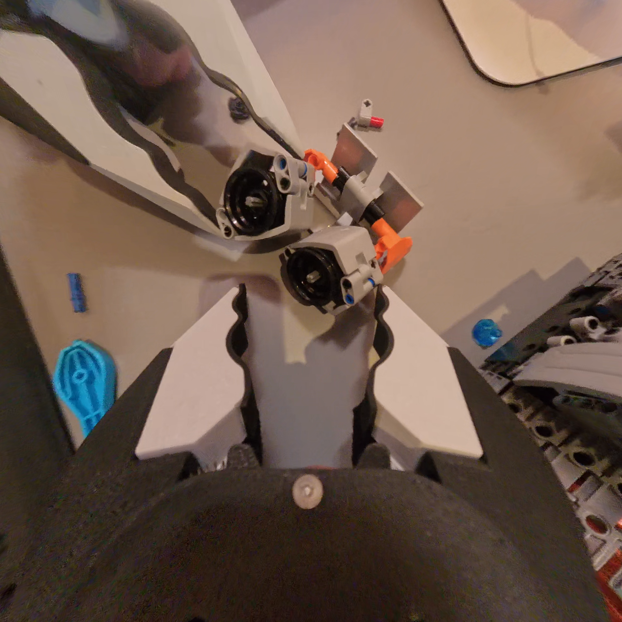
Tell me the distance from the viewpoint to pixel column 215, row 307. Pixel column 215, row 307 sits about 109 mm away.
What's the length of the vector from pixel column 74, row 45 to pixel column 522, row 233? They're about 259 mm apart.
How far into the scene is pixel column 327, row 440, counting from the camera? Roughly 149 mm.
Length of the straight line joining pixel column 50, row 358 and pixel column 158, row 74? Close to 176 mm.
Find which of pixel column 158, row 74 and pixel column 74, row 45 lies farther from the camera. It would be pixel column 158, row 74.
distance from camera to pixel column 50, row 358? Roughly 148 mm.
Okay, how far behind pixel column 414, row 421 does pixel column 522, row 233 sit? It's 109 mm deeper.
